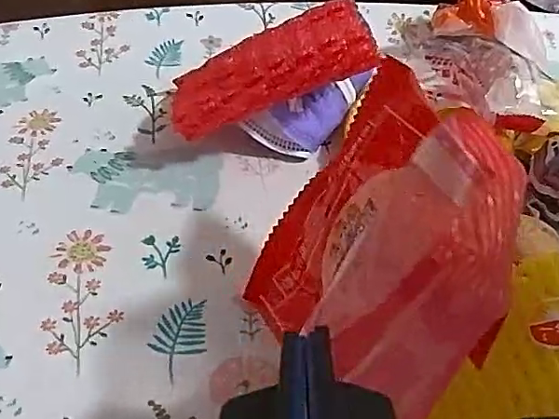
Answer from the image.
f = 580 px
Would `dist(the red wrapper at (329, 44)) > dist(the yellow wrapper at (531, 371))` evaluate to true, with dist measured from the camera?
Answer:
yes
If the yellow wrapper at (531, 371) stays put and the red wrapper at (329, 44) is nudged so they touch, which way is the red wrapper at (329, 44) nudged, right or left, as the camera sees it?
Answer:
right
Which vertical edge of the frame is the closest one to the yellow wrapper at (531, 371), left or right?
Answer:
right
